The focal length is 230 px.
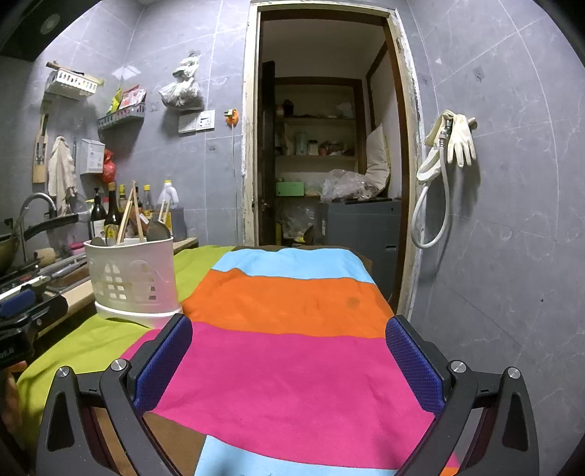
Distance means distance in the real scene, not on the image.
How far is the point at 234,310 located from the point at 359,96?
226.7 cm

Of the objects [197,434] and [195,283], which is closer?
[197,434]

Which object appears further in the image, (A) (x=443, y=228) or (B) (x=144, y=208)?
(B) (x=144, y=208)

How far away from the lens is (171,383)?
18.4 cm

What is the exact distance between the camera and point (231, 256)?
0.583 metres

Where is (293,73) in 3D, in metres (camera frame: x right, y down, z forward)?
(0.023, -1.614, 1.877)

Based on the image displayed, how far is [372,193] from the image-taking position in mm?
1353

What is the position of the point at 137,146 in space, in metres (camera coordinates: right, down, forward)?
(-0.738, -0.450, 0.876)

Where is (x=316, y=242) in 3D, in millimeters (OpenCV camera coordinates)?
(172, 30, 1675)

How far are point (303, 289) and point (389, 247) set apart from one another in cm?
105.9

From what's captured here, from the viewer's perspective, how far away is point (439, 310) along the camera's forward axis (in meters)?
0.846

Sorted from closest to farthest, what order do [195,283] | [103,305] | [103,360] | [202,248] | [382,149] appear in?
[103,360] → [103,305] → [195,283] → [202,248] → [382,149]

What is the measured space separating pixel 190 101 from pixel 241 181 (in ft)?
1.391

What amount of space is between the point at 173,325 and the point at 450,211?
1018 mm

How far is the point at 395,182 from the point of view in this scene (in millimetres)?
1490

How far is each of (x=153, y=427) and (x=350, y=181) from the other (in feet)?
4.591

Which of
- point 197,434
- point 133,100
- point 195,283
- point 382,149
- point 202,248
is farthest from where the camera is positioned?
point 382,149

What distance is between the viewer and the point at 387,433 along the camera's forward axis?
0.127 metres

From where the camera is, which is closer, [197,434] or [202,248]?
[197,434]

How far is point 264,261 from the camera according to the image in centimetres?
55.7

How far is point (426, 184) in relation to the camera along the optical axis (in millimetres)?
766

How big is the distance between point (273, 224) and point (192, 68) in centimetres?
125.1

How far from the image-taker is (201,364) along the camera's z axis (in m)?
0.220
